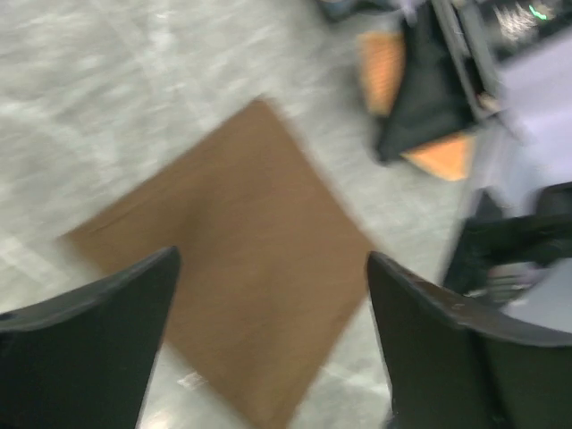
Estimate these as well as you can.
The spot at pixel [45, 71] lies at roughly 29cm from the camera.
The scene depth at the spot at pixel [273, 264] is 35cm.
The spot at pixel [469, 130] has a depth from the camera of 26cm.
